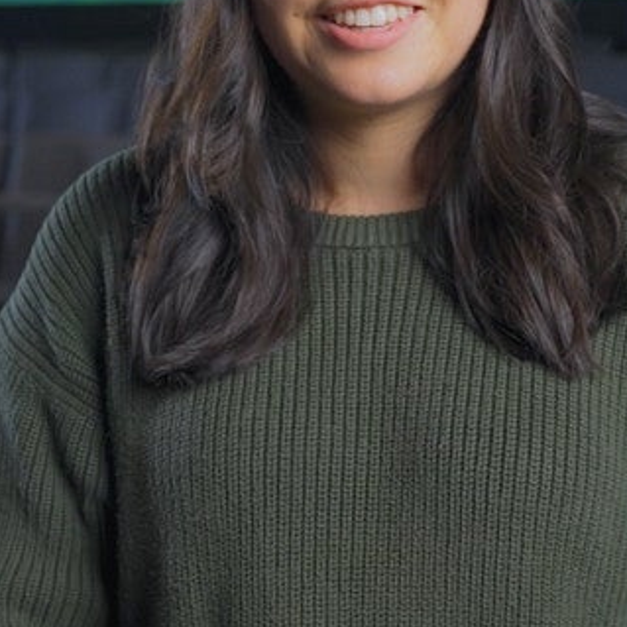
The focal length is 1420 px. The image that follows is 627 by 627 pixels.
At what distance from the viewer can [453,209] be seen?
0.72 metres

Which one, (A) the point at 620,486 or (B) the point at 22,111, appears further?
(B) the point at 22,111

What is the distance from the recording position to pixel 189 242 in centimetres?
74

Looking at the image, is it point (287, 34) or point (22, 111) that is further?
point (22, 111)

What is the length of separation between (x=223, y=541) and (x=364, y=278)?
0.15 meters

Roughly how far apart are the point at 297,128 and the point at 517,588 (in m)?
0.27

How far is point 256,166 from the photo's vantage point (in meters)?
0.75

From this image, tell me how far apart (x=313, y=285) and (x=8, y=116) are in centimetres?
408

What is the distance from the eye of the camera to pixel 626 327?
0.70 m

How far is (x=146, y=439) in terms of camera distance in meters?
0.72

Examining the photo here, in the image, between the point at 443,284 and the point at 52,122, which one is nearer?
the point at 443,284

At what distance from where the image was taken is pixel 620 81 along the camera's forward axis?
4224 mm

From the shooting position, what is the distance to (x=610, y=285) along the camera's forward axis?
704 mm

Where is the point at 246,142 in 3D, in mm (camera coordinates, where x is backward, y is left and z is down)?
(-751, 35, -91)

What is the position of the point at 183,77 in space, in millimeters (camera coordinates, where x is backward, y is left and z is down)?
(-749, 69, -125)

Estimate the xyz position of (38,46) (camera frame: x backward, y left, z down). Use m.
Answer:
(-5.94, 1.15, -1.12)

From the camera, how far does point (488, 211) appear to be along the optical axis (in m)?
0.72

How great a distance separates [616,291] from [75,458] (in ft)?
0.94

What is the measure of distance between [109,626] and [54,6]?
5473mm

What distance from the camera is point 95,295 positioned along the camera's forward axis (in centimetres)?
75

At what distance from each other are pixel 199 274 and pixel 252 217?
0.04m
